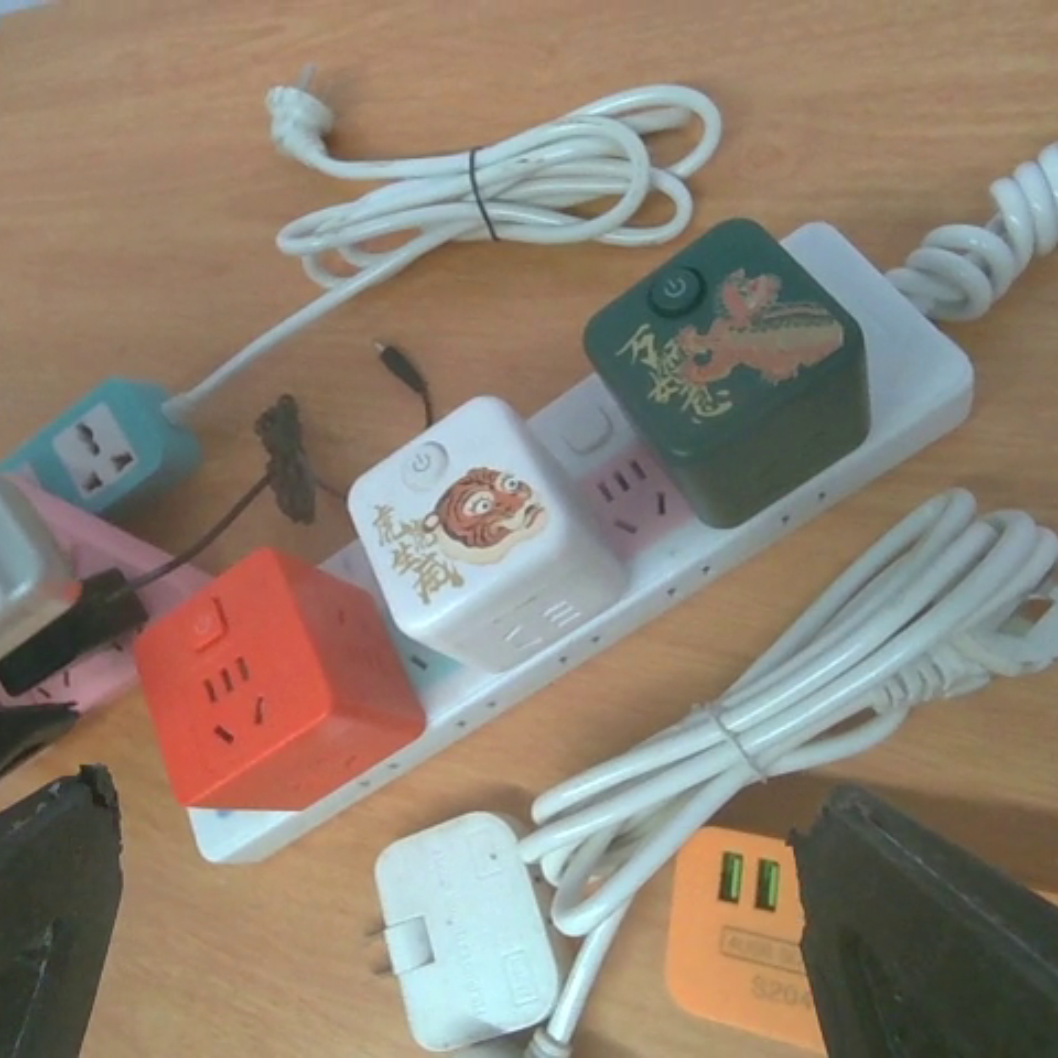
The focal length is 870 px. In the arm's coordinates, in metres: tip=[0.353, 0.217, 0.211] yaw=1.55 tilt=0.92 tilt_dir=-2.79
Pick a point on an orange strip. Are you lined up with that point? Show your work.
Orange strip: at (748, 940)
Spot straight below the gripper: (728, 855)
Offset right in the picture ≈ 0.002 m
Offset up in the picture ≈ -0.022 m
Picture right, in the arm's axes = (cos(yaw), sin(yaw)) = (cos(1.55), sin(1.55)) = (0.021, 1.000)
Picture up, in the arm's axes = (-sin(yaw), cos(yaw)) = (-1.000, 0.021)
Move = offset right * picture right + offset up * picture up = 0.002 * (0.021, 1.000) + (-0.022) * (-1.000, 0.021) = (0.022, 0.002) m
Goal = tip + move = (0.353, 0.217) + (0.022, 0.002) = (0.375, 0.219) m
Distance to move = sqrt(0.022^2 + 0.002^2) = 0.022 m
Lined up (within 0.02 m)? 0.022 >= 0.02, so no
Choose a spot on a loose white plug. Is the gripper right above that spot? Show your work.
Loose white plug: at (468, 942)
Spot straight below the gripper: (728, 855)
Offset right in the picture ≈ -0.086 m
Offset up in the picture ≈ -0.025 m
Picture right, in the arm's axes = (cos(yaw), sin(yaw)) = (cos(1.55), sin(1.55)) = (0.021, 1.000)
Picture up, in the arm's axes = (-sin(yaw), cos(yaw)) = (-1.000, 0.021)
Move = offset right * picture right + offset up * picture up = -0.086 * (0.021, 1.000) + (-0.025) * (-1.000, 0.021) = (0.023, -0.087) m
Goal = tip + move = (0.353, 0.217) + (0.023, -0.087) = (0.376, 0.130) m
Distance to move = sqrt(0.023^2 + (-0.087)^2) = 0.090 m
Lined up (within 0.02 m)? 0.090 >= 0.02, so no
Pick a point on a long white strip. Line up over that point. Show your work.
Long white strip: at (913, 364)
Spot straight below the gripper: (728, 855)
Offset right in the picture ≈ 0.069 m
Offset up in the picture ≈ 0.133 m
Picture right, in the arm's axes = (cos(yaw), sin(yaw)) = (cos(1.55), sin(1.55)) = (0.021, 1.000)
Picture up, in the arm's axes = (-sin(yaw), cos(yaw)) = (-1.000, 0.021)
Move = offset right * picture right + offset up * picture up = 0.069 * (0.021, 1.000) + 0.133 * (-1.000, 0.021) = (-0.132, 0.072) m
Goal = tip + move = (0.353, 0.217) + (-0.132, 0.072) = (0.221, 0.289) m
Distance to move = sqrt((-0.132)^2 + 0.072^2) = 0.150 m
Lined up before moving (within 0.02 m)? 0.150 >= 0.02, so no
